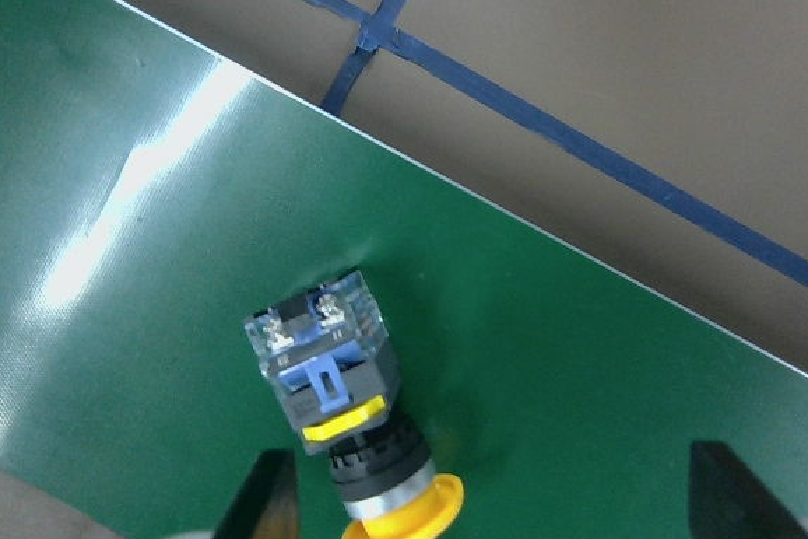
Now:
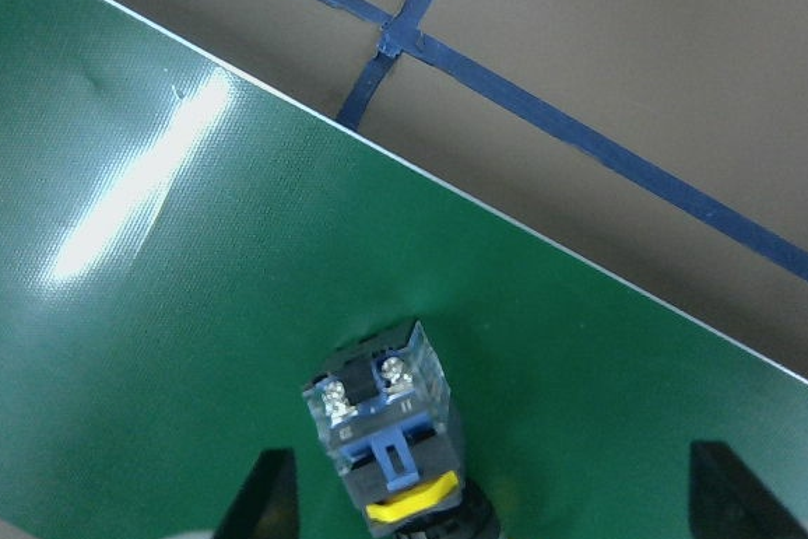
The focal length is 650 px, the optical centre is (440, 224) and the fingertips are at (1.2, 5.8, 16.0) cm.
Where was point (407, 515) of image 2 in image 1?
[337, 434]
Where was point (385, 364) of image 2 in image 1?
[320, 300]
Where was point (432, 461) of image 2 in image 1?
[362, 386]
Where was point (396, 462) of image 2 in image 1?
[329, 387]
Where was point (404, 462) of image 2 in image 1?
[336, 387]
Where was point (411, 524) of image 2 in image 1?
[343, 445]
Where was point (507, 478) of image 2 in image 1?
[441, 416]
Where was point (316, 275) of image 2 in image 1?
[275, 233]
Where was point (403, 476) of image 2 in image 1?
[335, 400]
